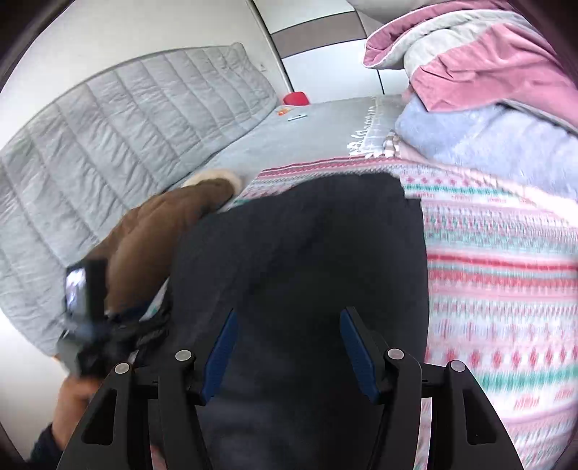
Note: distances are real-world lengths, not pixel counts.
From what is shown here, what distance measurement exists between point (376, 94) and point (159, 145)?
5.988ft

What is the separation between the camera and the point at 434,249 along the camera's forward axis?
0.240 m

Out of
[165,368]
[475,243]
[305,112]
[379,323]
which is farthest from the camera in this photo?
[305,112]

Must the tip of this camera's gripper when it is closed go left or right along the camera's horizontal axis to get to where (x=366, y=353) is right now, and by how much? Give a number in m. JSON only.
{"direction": "right", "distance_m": 0.028}

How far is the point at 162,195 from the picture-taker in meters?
0.432

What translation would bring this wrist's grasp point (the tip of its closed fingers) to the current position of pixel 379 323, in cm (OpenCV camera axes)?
(5.7, 0.9, 0.1)

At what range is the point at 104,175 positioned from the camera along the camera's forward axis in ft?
1.645

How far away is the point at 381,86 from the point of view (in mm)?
1416

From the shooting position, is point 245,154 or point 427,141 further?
point 245,154

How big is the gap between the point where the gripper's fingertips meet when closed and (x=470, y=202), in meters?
0.339

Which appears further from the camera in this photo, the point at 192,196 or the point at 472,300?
the point at 192,196

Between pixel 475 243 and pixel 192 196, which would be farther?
pixel 192 196

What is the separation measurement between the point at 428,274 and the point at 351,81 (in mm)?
2073

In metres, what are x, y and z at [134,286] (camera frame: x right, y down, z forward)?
(-0.291, 0.062, 0.340)

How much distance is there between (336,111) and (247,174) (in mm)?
623

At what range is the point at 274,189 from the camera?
491mm

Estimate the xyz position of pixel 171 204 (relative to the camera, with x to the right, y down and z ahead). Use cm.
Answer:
(-24.7, -10.3, 41.3)

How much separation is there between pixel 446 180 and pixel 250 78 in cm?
136.3

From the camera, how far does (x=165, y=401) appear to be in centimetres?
4.7

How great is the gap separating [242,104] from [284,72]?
1152mm

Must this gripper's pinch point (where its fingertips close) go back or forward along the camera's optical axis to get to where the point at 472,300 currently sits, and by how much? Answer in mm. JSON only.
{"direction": "forward", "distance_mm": 49}

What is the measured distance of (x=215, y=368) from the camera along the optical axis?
7.3 centimetres

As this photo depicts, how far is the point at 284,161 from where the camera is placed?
0.599 meters

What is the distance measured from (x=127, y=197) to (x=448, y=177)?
2.860 ft

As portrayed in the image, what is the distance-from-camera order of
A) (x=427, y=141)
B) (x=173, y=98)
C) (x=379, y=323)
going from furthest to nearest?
1. (x=173, y=98)
2. (x=427, y=141)
3. (x=379, y=323)

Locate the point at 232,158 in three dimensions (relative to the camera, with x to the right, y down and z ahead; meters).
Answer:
(-0.223, -0.374, 0.803)

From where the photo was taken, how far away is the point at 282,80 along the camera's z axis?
165.0cm
